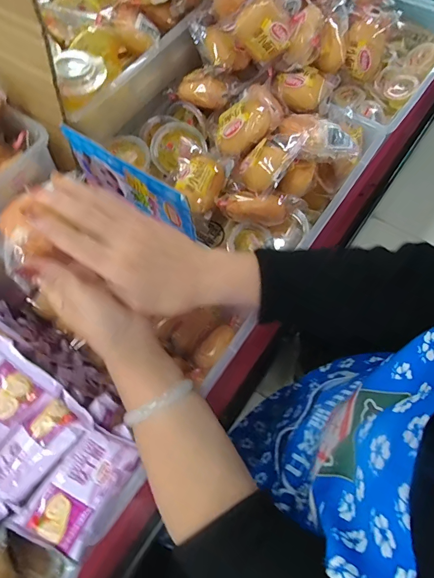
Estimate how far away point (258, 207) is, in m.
0.453
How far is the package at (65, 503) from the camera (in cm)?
32.7
